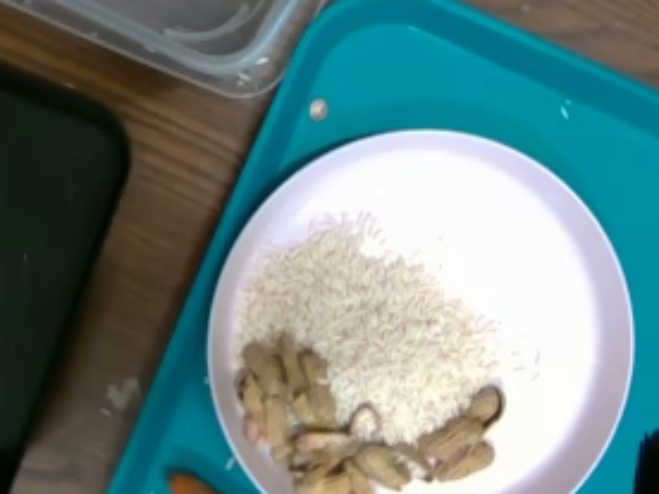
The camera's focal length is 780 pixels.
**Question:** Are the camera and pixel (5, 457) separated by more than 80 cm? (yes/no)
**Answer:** no

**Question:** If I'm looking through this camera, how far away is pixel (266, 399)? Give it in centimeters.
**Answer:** 33.5

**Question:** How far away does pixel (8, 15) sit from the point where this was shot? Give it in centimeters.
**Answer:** 32.9

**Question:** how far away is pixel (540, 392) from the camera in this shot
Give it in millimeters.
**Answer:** 360

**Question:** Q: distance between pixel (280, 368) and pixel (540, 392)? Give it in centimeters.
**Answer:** 12.0

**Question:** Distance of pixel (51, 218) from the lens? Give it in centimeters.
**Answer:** 33.6

